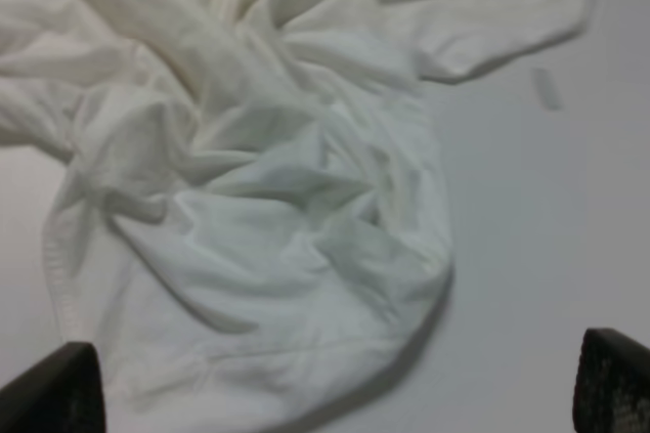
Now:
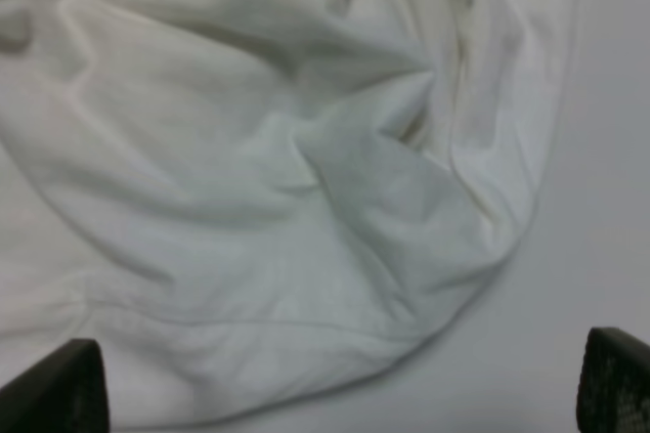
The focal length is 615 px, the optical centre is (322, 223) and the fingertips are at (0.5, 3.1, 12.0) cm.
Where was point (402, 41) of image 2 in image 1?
[357, 177]
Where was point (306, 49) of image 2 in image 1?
[310, 192]
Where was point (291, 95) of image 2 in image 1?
[305, 219]
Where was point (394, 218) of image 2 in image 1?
[376, 262]
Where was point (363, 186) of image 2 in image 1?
[355, 248]
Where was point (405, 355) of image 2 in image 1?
[403, 350]
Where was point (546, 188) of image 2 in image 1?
[453, 242]
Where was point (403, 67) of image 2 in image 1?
[360, 188]
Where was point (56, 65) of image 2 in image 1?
[179, 226]
